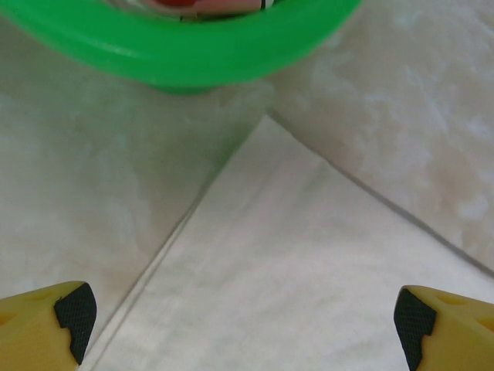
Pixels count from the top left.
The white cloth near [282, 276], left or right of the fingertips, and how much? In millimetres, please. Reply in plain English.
Lining my fingers up with the white cloth near [282, 276] takes a sideways move of 21 mm to the right.
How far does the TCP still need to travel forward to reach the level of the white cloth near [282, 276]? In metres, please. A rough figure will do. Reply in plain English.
For the fingertips to be even with the white cloth near [282, 276], the arm must advance 0.06 m.
